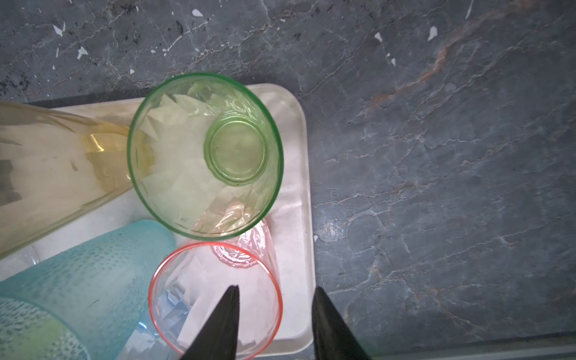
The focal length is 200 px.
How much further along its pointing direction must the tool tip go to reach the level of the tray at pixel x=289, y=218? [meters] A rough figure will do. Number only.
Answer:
0.11
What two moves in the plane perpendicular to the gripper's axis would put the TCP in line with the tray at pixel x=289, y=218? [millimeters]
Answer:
right 16, then down 39
